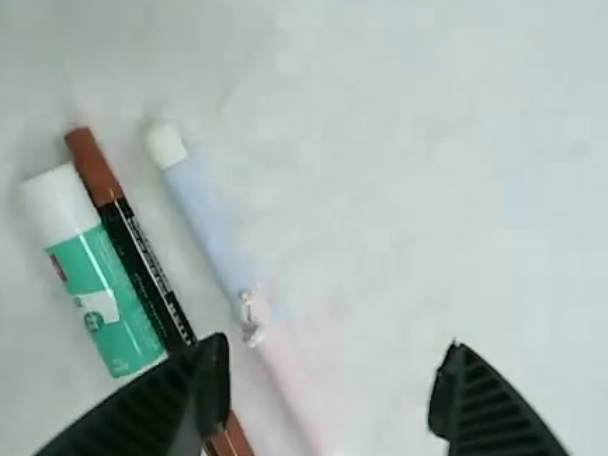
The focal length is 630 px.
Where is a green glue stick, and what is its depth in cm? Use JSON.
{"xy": [80, 251], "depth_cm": 19.7}
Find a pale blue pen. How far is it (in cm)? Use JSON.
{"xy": [268, 336], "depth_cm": 21.7}
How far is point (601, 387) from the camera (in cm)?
23.4
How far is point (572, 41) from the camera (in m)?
0.21
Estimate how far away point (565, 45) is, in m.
0.21
